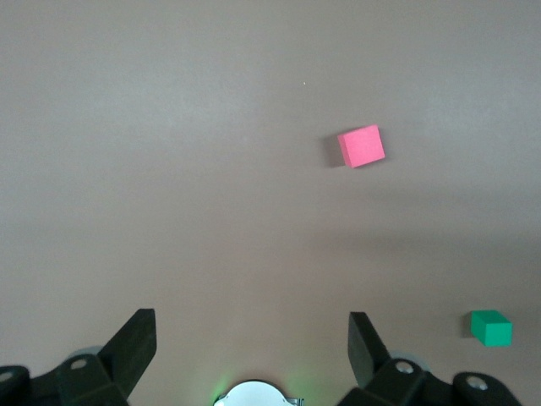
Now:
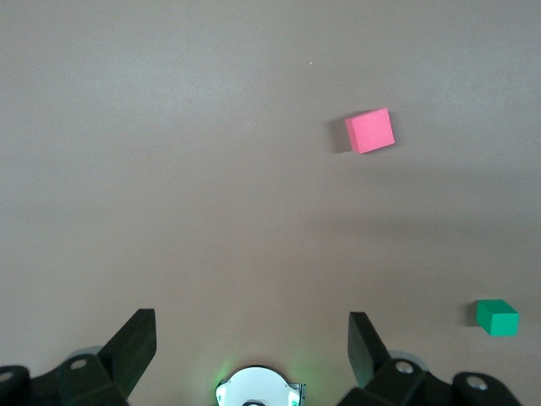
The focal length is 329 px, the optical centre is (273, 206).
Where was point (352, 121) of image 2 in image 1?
[345, 137]
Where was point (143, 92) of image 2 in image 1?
[144, 111]
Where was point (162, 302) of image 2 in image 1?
[161, 315]
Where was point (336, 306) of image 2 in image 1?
[332, 318]
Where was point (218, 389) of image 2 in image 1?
[216, 404]
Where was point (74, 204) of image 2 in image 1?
[76, 218]
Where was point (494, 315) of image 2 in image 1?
[487, 326]
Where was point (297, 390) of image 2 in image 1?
[295, 405]
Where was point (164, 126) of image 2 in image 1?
[164, 143]
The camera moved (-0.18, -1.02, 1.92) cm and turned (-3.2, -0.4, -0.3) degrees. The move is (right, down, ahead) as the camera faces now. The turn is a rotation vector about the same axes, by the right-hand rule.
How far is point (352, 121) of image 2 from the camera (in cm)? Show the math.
Match in image 1: (345, 137)
Lens distortion: small
Corrected for the turn = (345, 137) rotated by (3.2, 0.4, 0.3) degrees = (349, 118)
Shift in x = 349 - 352 = -3 px, too small to triangulate
Depth ≈ 53.9 cm
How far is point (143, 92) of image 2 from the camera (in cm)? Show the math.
Match in image 1: (144, 111)
Lens distortion: small
Corrected for the turn = (144, 111) rotated by (3.2, 0.4, 0.3) degrees = (145, 90)
Shift in x = 145 - 143 = 2 px, too small to triangulate
Depth ≈ 59.4 cm
